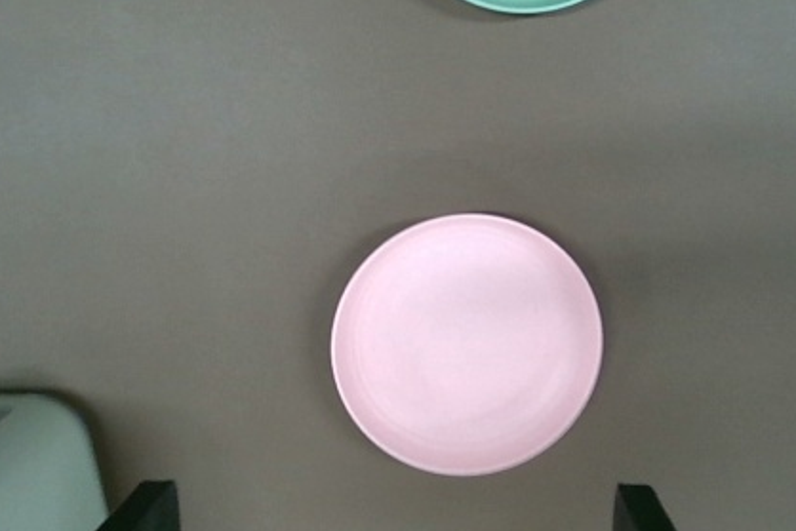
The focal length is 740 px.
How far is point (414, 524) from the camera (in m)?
0.59
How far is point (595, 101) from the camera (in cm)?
54.0
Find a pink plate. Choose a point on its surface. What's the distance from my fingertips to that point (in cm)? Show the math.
Where the fingertips would meet: pixel (395, 528), depth ~ 16.4 cm
Pink plate: pixel (467, 322), depth ~ 55.9 cm
Forward = object depth - fingertip depth = 55.9 - 16.4 = 39.5 cm
Right of the fingertips ~ 3.0 cm
Down from the fingertips ~ -0.7 cm
Distance = sqrt(forward**2 + right**2 + down**2) = sqrt(39.5**2 + 3.0**2 + (-0.7)**2) = 39.6 cm
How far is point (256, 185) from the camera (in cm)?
53.5
